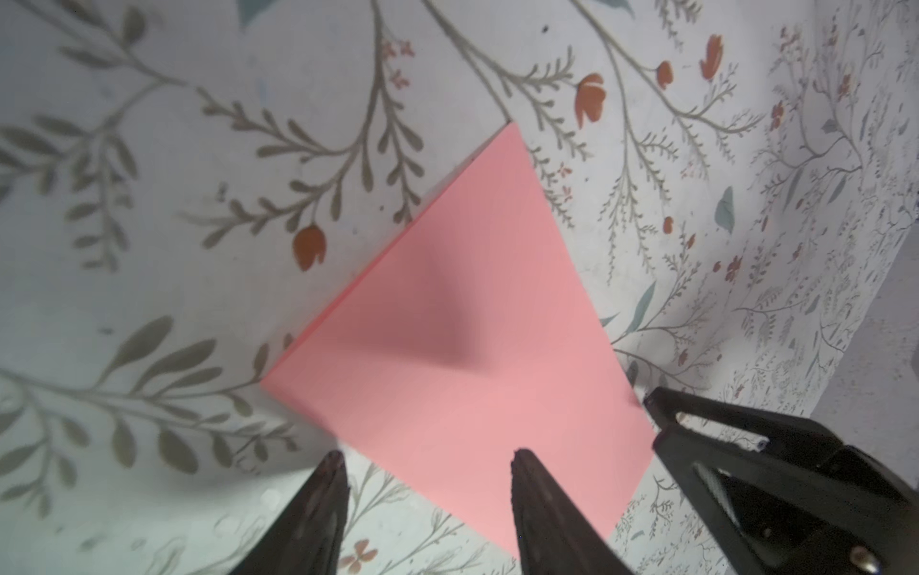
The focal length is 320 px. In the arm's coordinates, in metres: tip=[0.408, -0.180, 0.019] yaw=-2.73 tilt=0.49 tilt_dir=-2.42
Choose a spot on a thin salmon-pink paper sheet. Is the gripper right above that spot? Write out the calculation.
Thin salmon-pink paper sheet: at (454, 364)
Going straight down, the gripper lands at: (404, 427)
Error right in the picture ≈ 0.019 m
Error up in the picture ≈ 0.017 m
Picture right, in the arm's axes = (cos(yaw), sin(yaw)) = (cos(-2.73), sin(-2.73)) = (-0.916, -0.400)
Picture up, in the arm's axes = (-sin(yaw), cos(yaw)) = (0.400, -0.916)
Move = error right · picture right + error up · picture up = 0.019 · (-0.916, -0.400) + 0.017 · (0.400, -0.916) = (-0.011, -0.023) m
Goal = tip + move = (0.408, -0.180) + (-0.011, -0.023) = (0.397, -0.203) m
Length of the move = √((-0.011)² + (-0.023)²) = 0.025 m
Lined up (within 0.02 m)? 0.025 ≥ 0.02, so no
